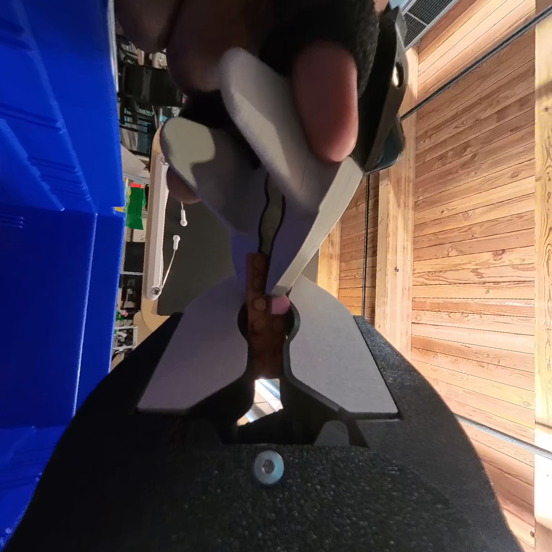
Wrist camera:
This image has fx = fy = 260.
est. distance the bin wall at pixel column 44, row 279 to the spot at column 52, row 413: 0.1 m.
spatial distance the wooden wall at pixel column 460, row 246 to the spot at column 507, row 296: 0.6 m.
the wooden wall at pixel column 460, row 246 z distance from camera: 2.4 m.
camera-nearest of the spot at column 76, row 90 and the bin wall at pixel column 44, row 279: The spot at column 76, row 90.
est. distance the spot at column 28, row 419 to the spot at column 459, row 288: 2.8 m.
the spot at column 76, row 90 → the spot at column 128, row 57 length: 4.3 m.
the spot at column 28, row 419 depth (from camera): 0.2 m.
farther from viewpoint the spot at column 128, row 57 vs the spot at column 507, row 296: The spot at column 128, row 57.
